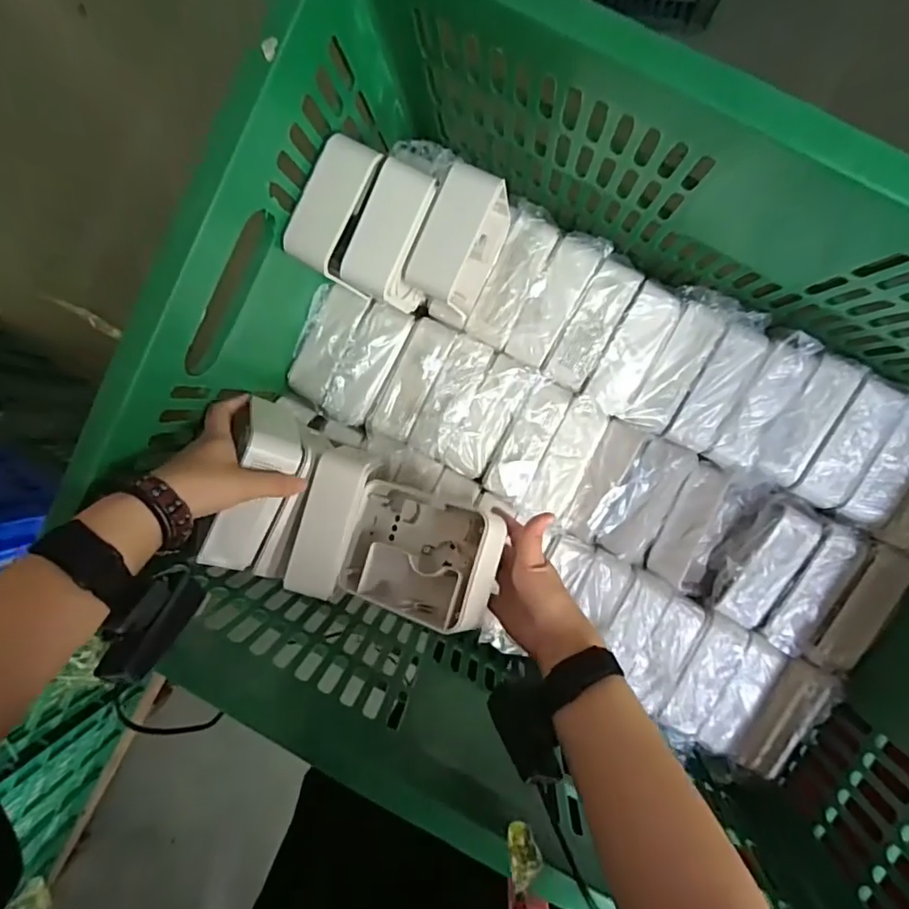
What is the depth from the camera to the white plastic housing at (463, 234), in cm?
45.6
